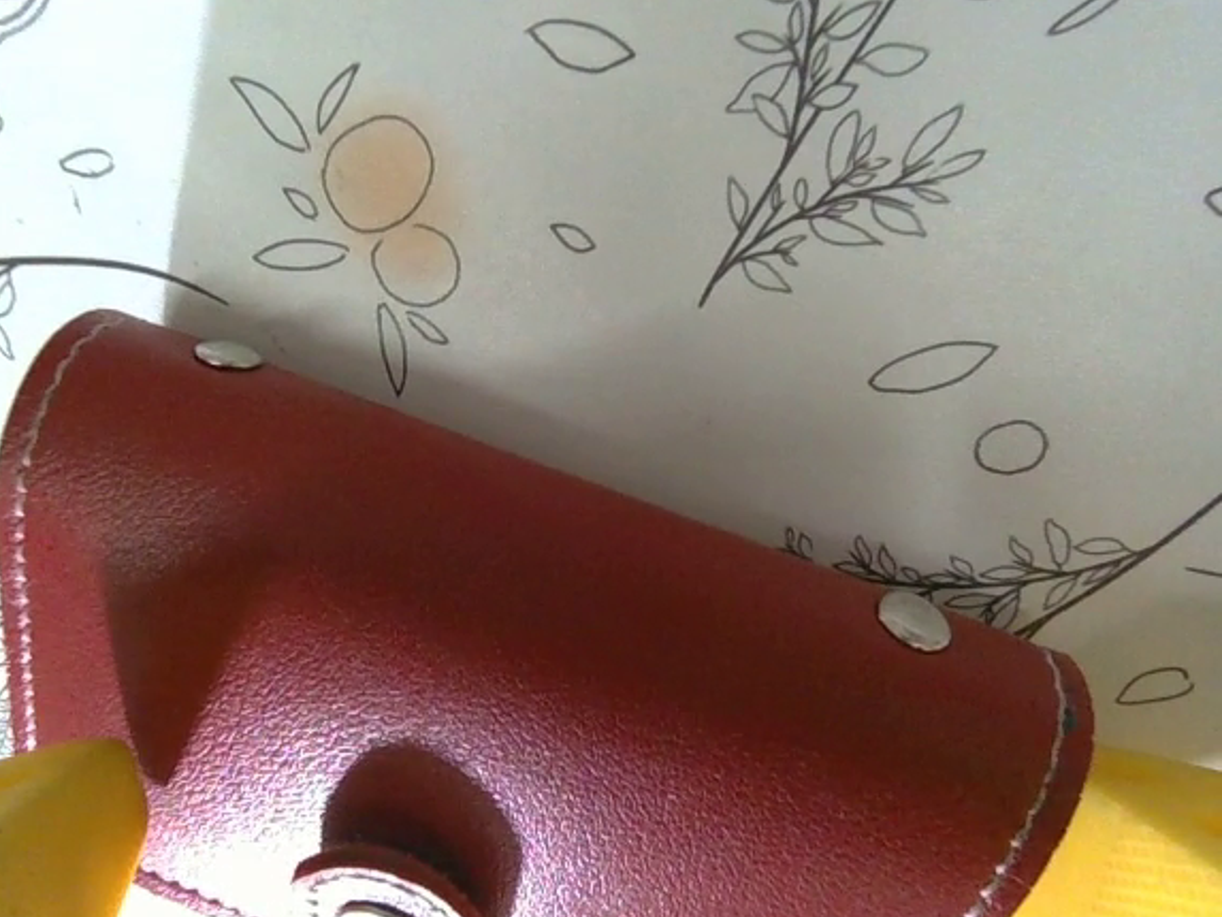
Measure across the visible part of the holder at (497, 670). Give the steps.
Actual size ≈ 4.1 cm
Edge pixels: (440, 893), (588, 484)
Apparent size = √((588 - 440)² + (893 - 484)²) = 435 px
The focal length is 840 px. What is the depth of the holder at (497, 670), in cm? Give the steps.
Depth = focal length × actual size / apparent size = 840 × 4.1 / 435 = 7.9 cm
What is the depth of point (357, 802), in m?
0.080
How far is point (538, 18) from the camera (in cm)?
7.8
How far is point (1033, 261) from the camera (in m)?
0.075
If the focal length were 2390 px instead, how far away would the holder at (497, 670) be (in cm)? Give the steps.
Depth = focal length × actual size / apparent size = 2390 × 4.1 / 435 = 22.5 cm
